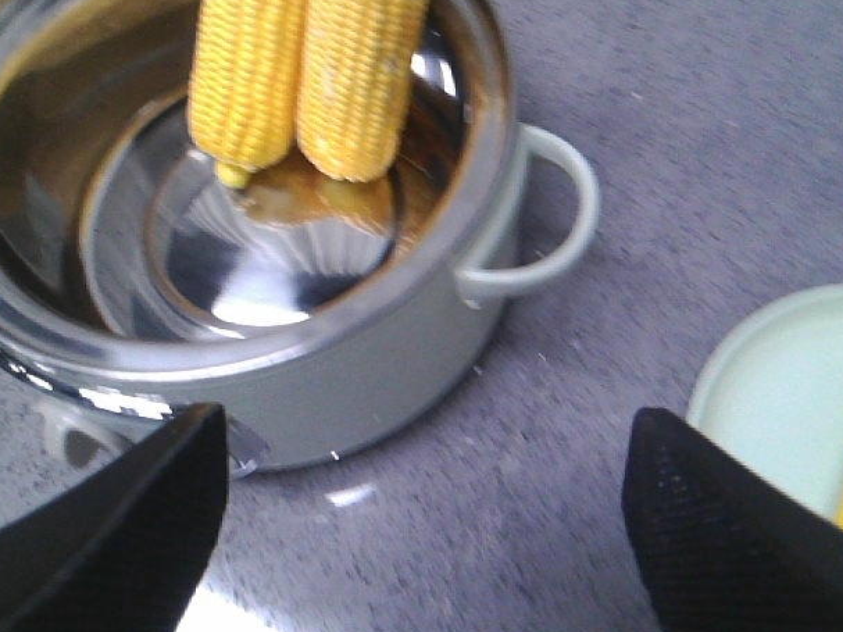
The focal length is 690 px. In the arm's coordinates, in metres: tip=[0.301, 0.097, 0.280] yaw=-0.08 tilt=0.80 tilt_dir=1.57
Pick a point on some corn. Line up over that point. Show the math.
Corn: pixel (364, 14)
Going straight down, the gripper lands at: (467, 549)
Gap right in the image ≈ -0.035 m
Gap up in the image ≈ 0.187 m
Image right, in the arm's axes = (cos(yaw), sin(yaw)) = (cos(-0.08), sin(-0.08)) = (0.997, -0.080)
Image up, in the arm's axes = (-sin(yaw), cos(yaw)) = (0.080, 0.997)
Move = gap right * image right + gap up * image up = -0.035 * (0.997, -0.080) + 0.187 * (0.080, 0.997) = (-0.020, 0.189) m
Target = tip + move = (0.301, 0.097) + (-0.020, 0.189) = (0.281, 0.286) m
Distance to move = sqrt((-0.020)^2 + 0.189^2) = 0.190 m
Lined up to begin with (within 0.02 m)? 0.190 >= 0.02, so no
